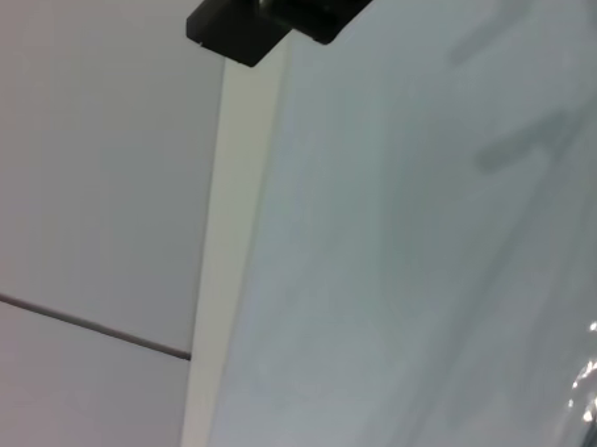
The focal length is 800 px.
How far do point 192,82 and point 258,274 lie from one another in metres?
0.130

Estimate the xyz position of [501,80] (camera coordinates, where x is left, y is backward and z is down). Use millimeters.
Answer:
(-78, -312, -55)

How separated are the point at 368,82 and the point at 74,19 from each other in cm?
15.5

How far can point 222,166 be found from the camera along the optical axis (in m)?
0.451

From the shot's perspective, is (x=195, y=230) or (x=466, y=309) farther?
(x=195, y=230)

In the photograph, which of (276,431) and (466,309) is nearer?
(466,309)

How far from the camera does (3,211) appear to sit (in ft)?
1.158

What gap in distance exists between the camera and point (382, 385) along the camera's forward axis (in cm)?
30.7

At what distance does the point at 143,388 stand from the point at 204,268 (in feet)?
0.241

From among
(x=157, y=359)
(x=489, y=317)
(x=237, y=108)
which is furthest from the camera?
(x=237, y=108)

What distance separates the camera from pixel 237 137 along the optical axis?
0.449m

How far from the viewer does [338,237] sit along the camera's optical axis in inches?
13.97

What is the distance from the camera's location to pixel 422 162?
0.330m

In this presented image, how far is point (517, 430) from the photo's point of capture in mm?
258

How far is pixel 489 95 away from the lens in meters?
0.314

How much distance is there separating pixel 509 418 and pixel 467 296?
0.153 ft

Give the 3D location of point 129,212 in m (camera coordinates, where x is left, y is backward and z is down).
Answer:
(0.086, -0.403, -0.006)

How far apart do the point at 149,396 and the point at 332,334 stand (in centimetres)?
10.7

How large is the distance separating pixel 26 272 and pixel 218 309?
9.8 centimetres

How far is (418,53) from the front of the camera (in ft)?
1.163

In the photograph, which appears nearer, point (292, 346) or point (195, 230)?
point (292, 346)

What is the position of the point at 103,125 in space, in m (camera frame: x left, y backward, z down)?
(0.099, -0.403, -0.050)

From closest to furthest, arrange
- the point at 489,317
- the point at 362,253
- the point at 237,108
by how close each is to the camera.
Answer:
the point at 489,317 → the point at 362,253 → the point at 237,108
